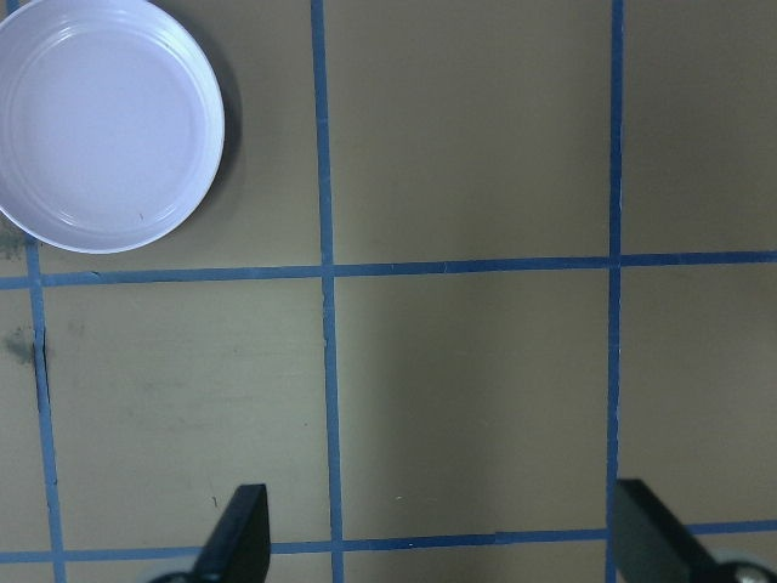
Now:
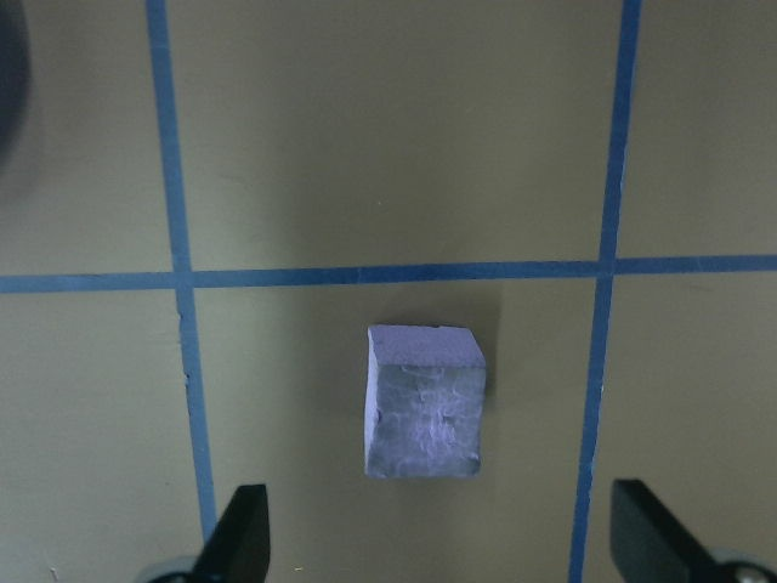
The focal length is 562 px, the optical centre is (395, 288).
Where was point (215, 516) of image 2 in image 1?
[337, 452]
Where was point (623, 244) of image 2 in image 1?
[625, 245]
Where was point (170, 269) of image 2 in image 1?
[319, 263]
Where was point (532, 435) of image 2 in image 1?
[570, 387]
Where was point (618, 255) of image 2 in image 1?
[622, 252]
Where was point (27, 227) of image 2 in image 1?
[229, 236]
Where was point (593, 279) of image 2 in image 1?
[606, 270]
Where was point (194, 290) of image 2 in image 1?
[334, 278]
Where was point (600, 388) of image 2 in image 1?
[618, 350]
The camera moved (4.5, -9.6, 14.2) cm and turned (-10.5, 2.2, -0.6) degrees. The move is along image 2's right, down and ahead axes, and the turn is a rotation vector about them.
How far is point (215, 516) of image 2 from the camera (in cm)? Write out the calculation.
In image 1: (337, 452)
Lens distortion: small
Corrected for the turn = (337, 452) rotated by (10.5, -2.2, 0.6) degrees = (316, 345)
Parallax in y = 345 − 516 = -171 px
Pixels from centre = 345 − 288 = 57 px
Depth = (focal length × move down − pixels from centre × move ahead) / parallax = (562 × (-9.6) − 57 × 14.2) / (-171) = (-5395.2 − 809.4) / (-171) = -6204.6 / (-171) = 36.3 cm
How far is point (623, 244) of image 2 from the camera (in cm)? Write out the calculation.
In image 1: (625, 245)
Lens distortion: small
Corrected for the turn = (625, 245) rotated by (10.5, -2.2, 0.6) degrees = (608, 143)
Parallax in y = 143 − 244 = -101 px
Pixels from centre = 143 − 288 = -145 px
Depth = (focal length × move down − pixels from centre × move ahead) / parallax = (562 × (-9.6) − (-145) × 14.2) / (-101) = (-5395.2 − (-2059)) / (-101) = -3336.2 / (-101) = 33.0 cm
